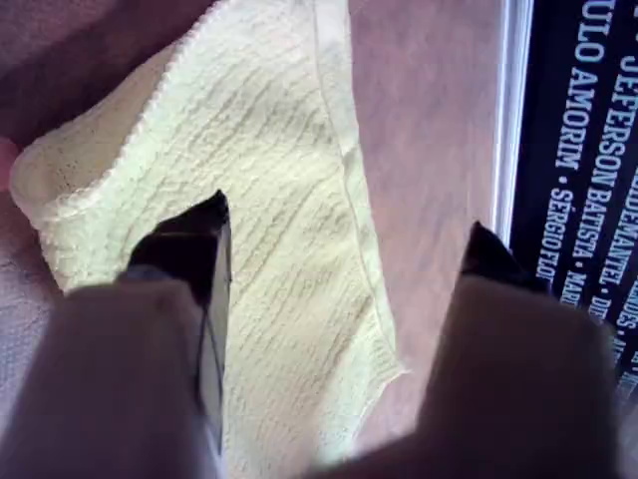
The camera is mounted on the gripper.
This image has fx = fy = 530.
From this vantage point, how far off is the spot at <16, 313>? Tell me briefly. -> It's roughly 118 mm from the lens.
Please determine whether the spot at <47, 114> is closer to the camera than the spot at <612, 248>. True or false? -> True
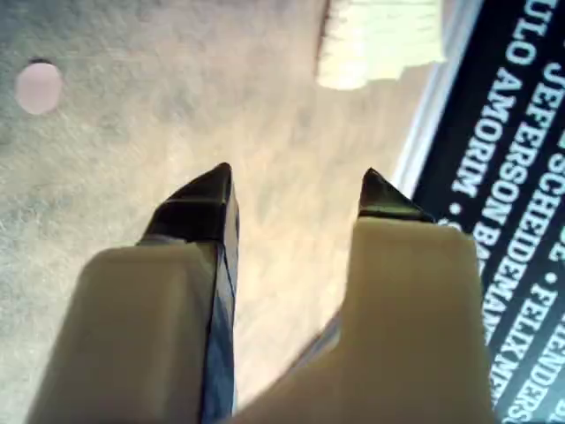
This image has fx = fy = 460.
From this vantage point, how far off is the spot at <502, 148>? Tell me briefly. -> It's roughly 521 mm from the lens.
